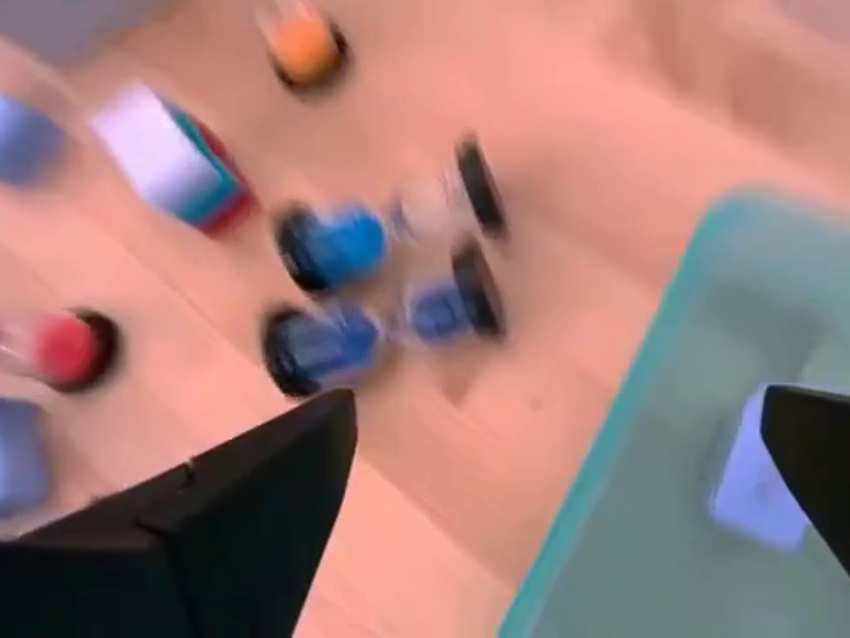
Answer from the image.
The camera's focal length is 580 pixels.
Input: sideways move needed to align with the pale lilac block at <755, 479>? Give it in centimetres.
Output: Right by 6.7 cm.
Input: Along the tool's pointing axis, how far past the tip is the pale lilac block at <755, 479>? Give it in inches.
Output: 2.3 in.
